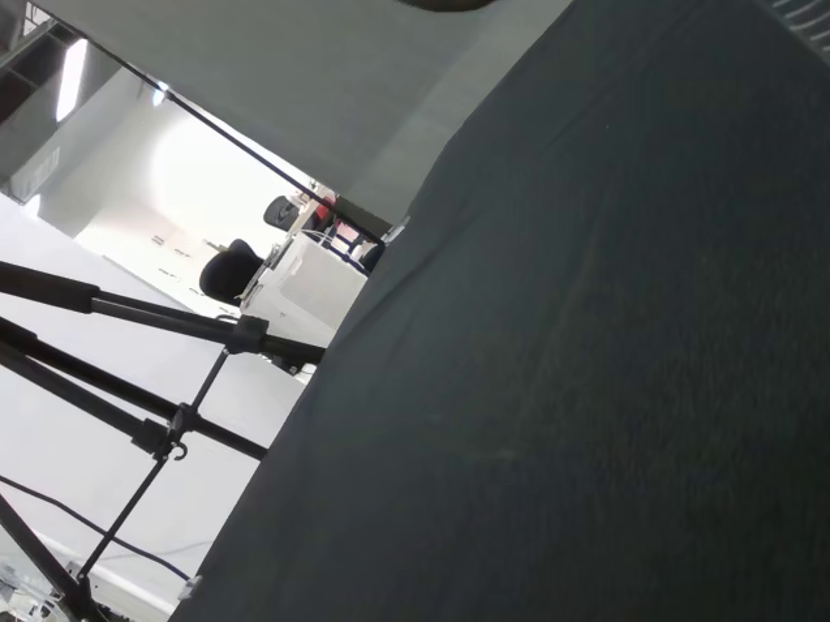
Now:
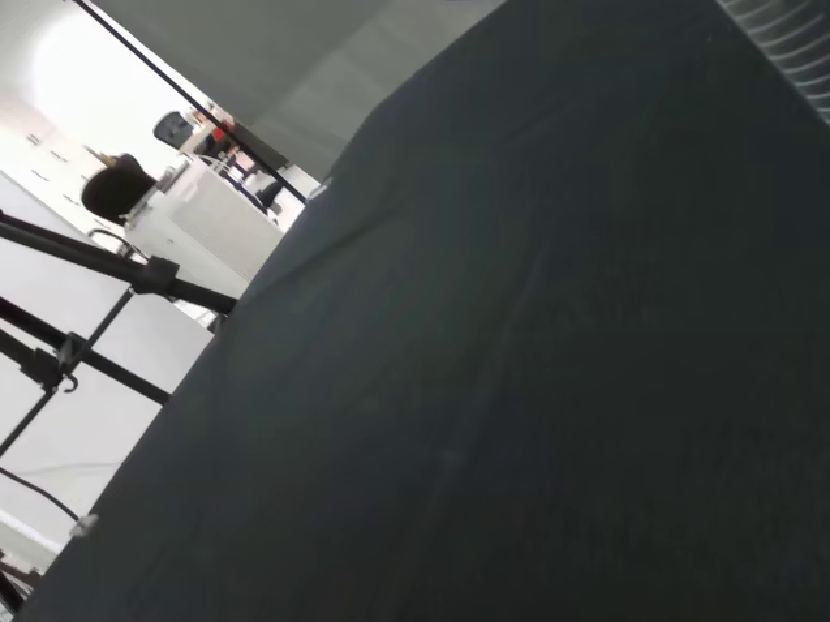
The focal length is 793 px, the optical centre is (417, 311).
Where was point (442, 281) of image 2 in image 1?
[504, 282]
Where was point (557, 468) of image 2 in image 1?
[619, 445]
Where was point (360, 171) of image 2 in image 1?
[432, 203]
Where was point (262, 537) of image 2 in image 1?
[337, 572]
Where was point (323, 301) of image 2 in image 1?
[398, 330]
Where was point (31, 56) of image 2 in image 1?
[149, 164]
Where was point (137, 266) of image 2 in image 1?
[229, 327]
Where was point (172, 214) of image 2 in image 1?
[281, 288]
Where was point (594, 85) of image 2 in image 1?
[647, 55]
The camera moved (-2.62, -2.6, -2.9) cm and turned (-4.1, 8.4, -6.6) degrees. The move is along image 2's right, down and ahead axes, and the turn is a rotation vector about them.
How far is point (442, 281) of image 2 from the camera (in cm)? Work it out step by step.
In image 1: (504, 282)
Lens distortion: small
Corrected for the turn = (504, 282) rotated by (4.1, -8.4, 6.6) degrees = (394, 229)
Parallax in y = 229 − 281 = -52 px
Pixels from centre = 229 − 311 = -82 px
Depth = (focal length × move down − pixels from centre × move ahead) / parallax = (793 × (-2.6) − (-82) × (-2.9)) / (-52) = (-2061.8 − 237.8) / (-52) = -2299.6 / (-52) = 44.2 cm
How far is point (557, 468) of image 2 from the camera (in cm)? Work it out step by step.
In image 1: (619, 445)
Lens distortion: small
Corrected for the turn = (619, 445) rotated by (4.1, -8.4, 6.6) degrees = (485, 400)
Parallax in x = 485 − 557 = -72 px
Pixels from centre = 485 − 417 = 68 px
Depth = (focal length × move right − pixels from centre × move ahead) / parallax = (793 × (-2.62) − 68 × (-2.9)) / (-72) = (-2077.66 − (-197.2)) / (-72) = -1880.46 / (-72) = 26.1 cm
